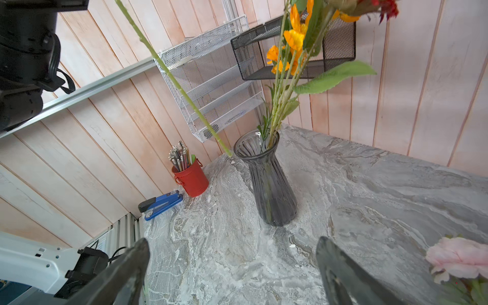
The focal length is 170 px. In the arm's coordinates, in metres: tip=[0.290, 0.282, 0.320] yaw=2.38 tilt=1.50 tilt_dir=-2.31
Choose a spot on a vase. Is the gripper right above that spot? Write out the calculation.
Vase: pixel (270, 184)
Spot straight below the gripper: below the image
Offset right in the image ≈ 0.014 m
Offset up in the image ≈ 0.222 m
Image right, in the arm's axes = (cos(yaw), sin(yaw)) = (cos(2.38), sin(2.38)) = (-0.724, 0.690)
Image up, in the arm's axes = (-sin(yaw), cos(yaw)) = (-0.690, -0.724)
Move = offset right · image right + offset up · image up = 0.014 · (-0.724, 0.690) + 0.222 · (-0.690, -0.724) = (-0.163, -0.151) m
New position = tip + move = (0.290, 0.282) + (-0.163, -0.151) = (0.127, 0.131) m
Distance to move = √((-0.163)² + (-0.151)²) = 0.222 m
Lined up (within 0.02 m)? 0.222 ≥ 0.02, so no
